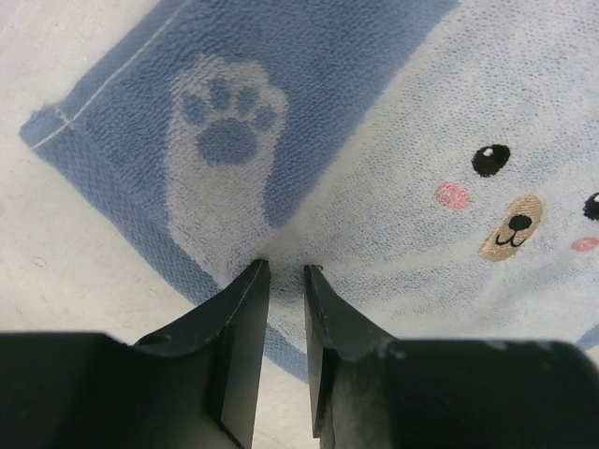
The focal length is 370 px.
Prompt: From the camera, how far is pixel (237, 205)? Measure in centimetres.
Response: 13.6 centimetres

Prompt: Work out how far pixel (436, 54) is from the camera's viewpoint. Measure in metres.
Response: 0.112 metres

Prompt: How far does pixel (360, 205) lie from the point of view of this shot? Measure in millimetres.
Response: 140 millimetres

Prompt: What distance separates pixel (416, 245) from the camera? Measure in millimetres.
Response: 152 millimetres

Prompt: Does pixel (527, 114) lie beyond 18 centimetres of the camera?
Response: no

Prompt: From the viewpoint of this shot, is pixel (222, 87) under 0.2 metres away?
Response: yes

